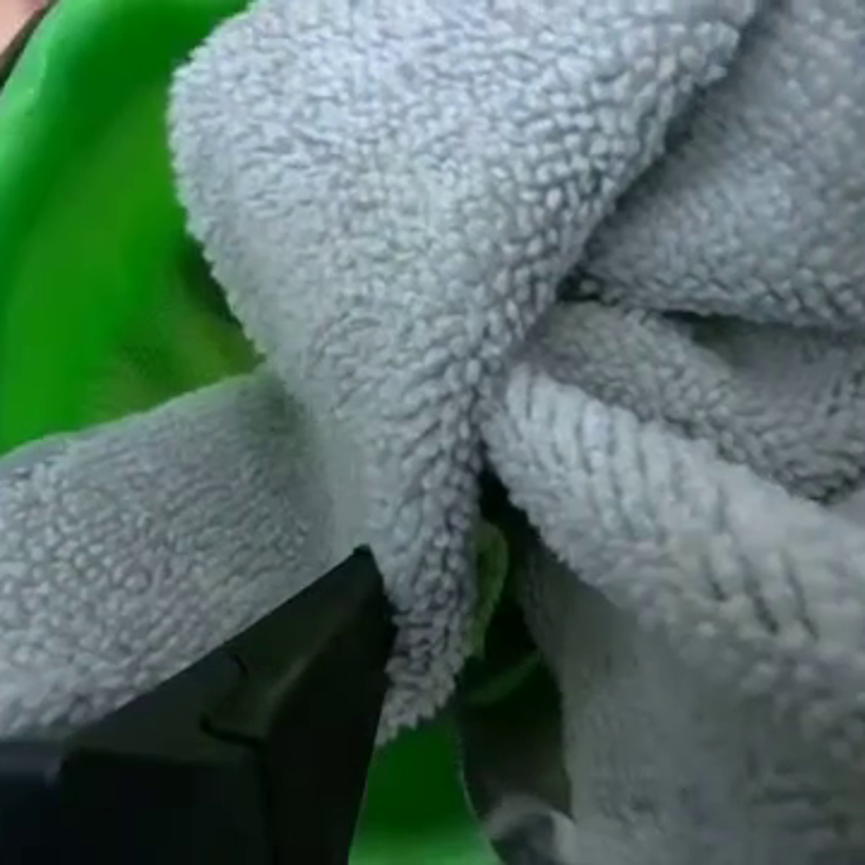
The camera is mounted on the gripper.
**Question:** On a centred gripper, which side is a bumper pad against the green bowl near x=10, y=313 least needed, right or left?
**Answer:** Right.

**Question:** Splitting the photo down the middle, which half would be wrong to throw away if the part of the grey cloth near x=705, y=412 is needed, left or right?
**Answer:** Right.

